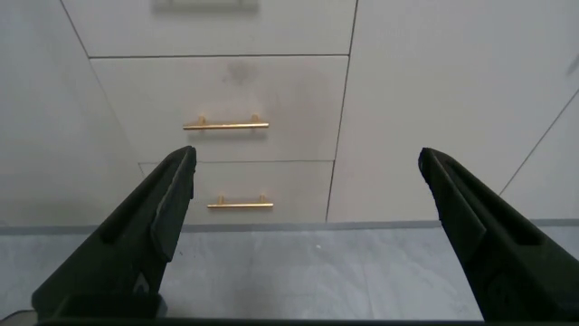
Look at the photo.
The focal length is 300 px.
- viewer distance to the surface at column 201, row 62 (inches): 17.7
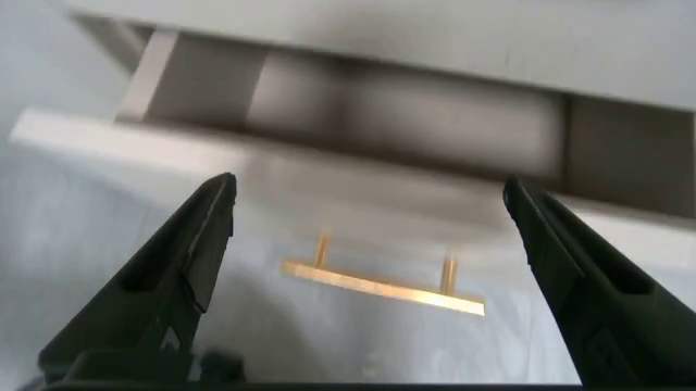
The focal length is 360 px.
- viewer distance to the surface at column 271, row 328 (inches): 26.1
